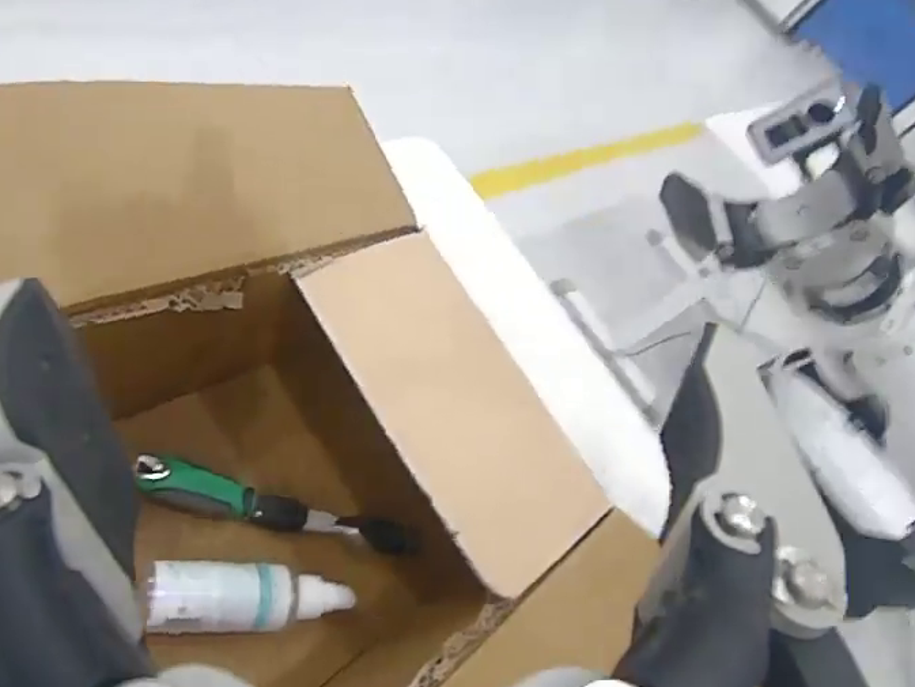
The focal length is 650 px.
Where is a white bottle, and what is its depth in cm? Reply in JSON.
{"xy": [192, 596], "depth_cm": 36.9}
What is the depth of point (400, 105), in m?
2.11
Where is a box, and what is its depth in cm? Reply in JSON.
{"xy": [234, 252], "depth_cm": 36.8}
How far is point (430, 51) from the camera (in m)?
2.42
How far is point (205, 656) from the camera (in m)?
0.39
